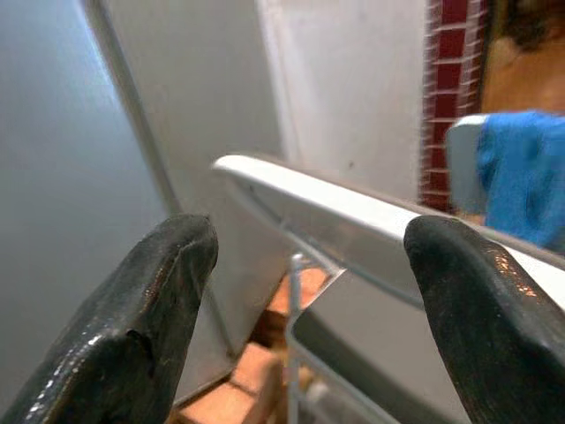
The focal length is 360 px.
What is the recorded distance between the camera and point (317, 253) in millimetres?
425

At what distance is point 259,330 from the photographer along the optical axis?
828 millimetres

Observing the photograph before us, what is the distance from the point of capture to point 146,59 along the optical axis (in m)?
0.436

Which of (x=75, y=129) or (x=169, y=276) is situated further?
(x=75, y=129)

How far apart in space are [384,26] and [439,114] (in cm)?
18.1

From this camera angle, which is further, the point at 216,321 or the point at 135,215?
the point at 216,321

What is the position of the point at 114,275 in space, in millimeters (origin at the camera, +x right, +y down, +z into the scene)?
(-32, 13, 67)

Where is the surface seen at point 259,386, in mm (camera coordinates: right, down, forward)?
(-44, 367, 732)

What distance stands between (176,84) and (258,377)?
0.595m

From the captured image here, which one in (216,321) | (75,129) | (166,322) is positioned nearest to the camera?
(166,322)

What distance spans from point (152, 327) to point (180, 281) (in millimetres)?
13

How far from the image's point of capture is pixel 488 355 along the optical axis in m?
0.064

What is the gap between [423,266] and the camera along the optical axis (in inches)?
3.66

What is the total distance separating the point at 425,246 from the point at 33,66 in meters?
0.406

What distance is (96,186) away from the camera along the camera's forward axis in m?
0.420

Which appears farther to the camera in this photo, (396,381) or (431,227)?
(396,381)

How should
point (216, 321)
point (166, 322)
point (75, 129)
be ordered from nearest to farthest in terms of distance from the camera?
point (166, 322) → point (75, 129) → point (216, 321)

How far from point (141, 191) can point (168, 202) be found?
0.046 meters

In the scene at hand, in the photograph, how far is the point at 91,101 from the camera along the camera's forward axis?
39.5 centimetres

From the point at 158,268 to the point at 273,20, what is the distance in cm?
74.4

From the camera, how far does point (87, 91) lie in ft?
1.278

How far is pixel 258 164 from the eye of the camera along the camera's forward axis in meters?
0.298

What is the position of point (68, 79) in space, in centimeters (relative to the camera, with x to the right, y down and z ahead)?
(-22.3, -13.4, 37.3)
